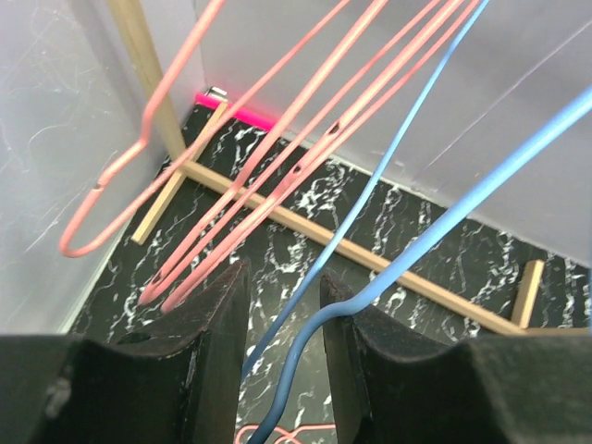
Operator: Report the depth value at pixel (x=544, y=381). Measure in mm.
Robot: 31 millimeters
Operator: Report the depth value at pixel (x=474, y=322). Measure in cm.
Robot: 58.1 centimeters
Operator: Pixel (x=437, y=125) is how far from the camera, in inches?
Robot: 19.8 inches
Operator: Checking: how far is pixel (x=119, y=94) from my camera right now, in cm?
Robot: 42.3 centimeters
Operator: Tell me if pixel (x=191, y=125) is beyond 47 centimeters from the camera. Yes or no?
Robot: Yes
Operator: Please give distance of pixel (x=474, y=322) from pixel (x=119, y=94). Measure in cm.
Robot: 60.8 centimeters
